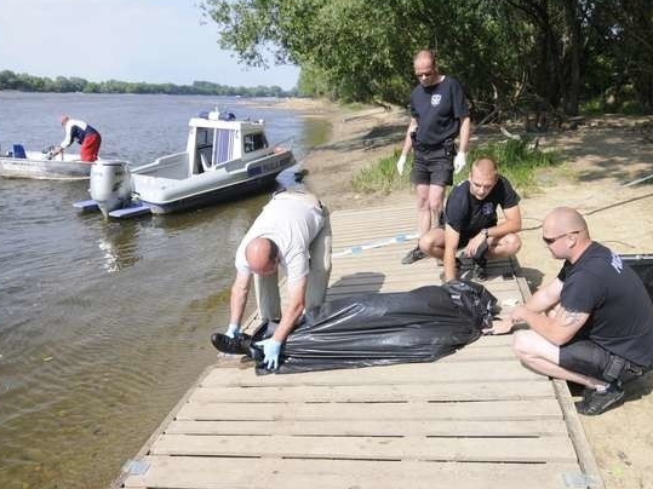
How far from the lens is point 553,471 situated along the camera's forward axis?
2.43 metres

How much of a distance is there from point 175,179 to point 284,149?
310 centimetres

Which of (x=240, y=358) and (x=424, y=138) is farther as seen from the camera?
(x=424, y=138)

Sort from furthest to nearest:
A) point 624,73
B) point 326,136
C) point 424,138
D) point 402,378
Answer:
point 326,136 → point 624,73 → point 424,138 → point 402,378

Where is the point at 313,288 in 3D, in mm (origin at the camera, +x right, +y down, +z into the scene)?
(-93, 310, 3972)

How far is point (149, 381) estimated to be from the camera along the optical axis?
4.68m

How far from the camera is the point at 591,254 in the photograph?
2.82 meters

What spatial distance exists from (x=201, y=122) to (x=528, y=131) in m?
8.13

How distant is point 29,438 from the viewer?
4025 millimetres

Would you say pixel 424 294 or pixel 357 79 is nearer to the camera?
pixel 424 294

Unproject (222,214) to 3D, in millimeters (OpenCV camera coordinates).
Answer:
(-2034, -579, 11079)

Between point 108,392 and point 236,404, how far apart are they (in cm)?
182

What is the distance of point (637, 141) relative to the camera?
37.4 ft

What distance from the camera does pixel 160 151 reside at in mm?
20365

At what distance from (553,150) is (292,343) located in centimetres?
869

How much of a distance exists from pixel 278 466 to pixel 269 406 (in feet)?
1.84

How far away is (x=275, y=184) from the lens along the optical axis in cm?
1344

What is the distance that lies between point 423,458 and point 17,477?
269 cm

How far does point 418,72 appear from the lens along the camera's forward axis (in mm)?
4861

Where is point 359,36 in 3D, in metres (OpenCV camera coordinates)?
(0.75, -4.75, 12.92)

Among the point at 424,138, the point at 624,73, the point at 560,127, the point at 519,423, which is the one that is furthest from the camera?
the point at 624,73

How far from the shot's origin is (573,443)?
8.48 feet

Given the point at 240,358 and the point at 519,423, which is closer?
the point at 519,423
